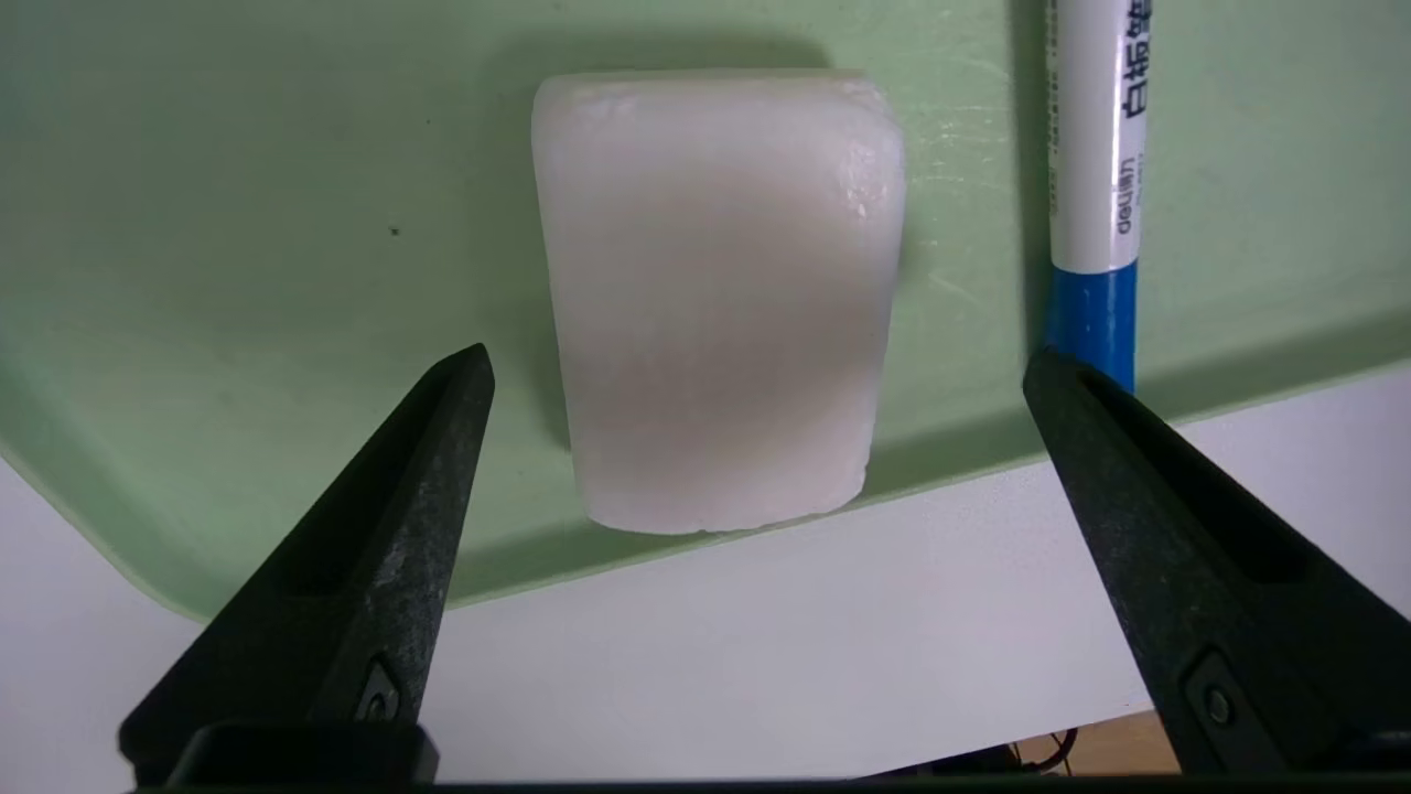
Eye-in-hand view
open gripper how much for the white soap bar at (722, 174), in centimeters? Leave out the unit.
5.9

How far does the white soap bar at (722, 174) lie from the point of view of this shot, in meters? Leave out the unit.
0.110

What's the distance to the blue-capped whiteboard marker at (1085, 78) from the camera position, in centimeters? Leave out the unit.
11.9

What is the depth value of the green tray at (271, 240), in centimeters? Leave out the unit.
13.6

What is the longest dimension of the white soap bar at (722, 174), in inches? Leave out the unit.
3.4

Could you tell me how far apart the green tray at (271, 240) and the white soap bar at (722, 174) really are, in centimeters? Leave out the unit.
9.0

